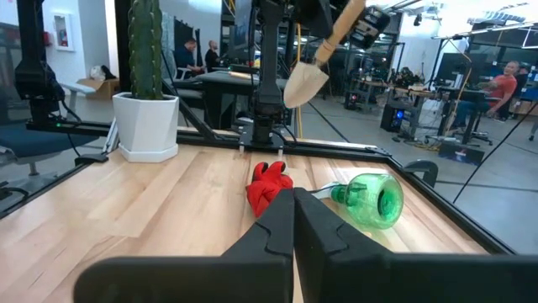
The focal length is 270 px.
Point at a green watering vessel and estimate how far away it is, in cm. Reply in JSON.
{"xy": [374, 199], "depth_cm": 41.7}
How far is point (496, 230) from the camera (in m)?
2.176
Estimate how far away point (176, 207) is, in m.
0.452
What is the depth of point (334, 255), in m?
0.060
